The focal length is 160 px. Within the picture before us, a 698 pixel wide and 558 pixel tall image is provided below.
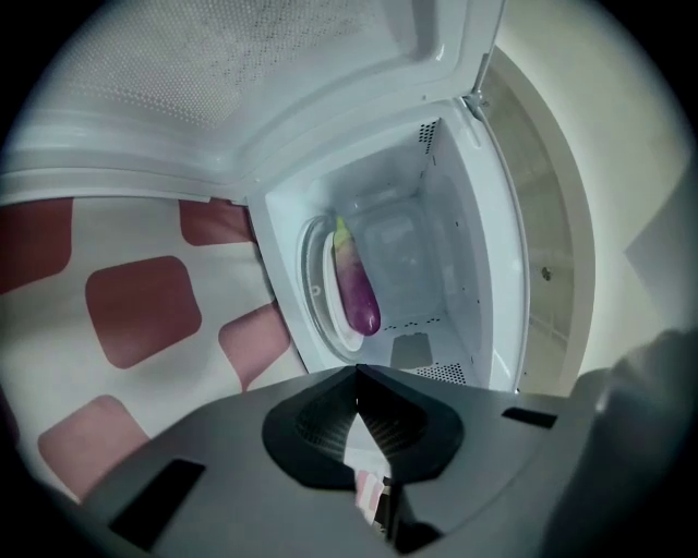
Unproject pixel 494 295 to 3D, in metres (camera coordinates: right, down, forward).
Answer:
(0.117, 0.011, 0.109)

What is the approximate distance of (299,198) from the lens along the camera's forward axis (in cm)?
18.7

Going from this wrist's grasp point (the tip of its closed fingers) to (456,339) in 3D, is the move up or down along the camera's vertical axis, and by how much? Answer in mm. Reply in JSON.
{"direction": "down", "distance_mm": 50}

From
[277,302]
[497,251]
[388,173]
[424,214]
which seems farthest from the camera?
[424,214]

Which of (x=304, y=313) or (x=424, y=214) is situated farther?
(x=424, y=214)

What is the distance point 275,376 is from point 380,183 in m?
0.333

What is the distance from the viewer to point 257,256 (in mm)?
182

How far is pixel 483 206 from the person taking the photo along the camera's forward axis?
9.7cm

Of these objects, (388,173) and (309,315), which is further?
(388,173)

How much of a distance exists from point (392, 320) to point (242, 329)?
1.109 ft

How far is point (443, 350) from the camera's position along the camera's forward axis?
0.807ft

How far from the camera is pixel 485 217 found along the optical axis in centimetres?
9.8

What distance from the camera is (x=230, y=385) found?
11.6cm

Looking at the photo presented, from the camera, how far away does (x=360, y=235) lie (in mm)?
384

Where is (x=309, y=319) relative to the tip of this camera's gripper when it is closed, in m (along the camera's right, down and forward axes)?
(-0.054, -0.011, 0.068)

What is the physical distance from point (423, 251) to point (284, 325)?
319mm

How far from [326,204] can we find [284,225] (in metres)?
0.120

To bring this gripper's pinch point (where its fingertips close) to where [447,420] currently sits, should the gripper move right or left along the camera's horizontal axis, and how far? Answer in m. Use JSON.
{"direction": "right", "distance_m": 0.026}

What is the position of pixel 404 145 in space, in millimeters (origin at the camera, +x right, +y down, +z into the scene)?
(49, -128, 123)

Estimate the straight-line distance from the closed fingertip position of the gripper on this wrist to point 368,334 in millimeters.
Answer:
114

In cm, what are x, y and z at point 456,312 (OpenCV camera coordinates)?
(20.4, 5.8, 28.4)

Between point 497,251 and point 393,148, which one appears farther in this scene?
point 393,148

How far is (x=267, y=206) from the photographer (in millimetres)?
150

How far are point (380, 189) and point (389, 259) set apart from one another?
6.29 inches

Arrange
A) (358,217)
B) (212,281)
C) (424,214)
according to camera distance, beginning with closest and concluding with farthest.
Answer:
(212,281) → (424,214) → (358,217)

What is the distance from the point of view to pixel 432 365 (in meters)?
0.223

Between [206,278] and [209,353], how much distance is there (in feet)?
0.219
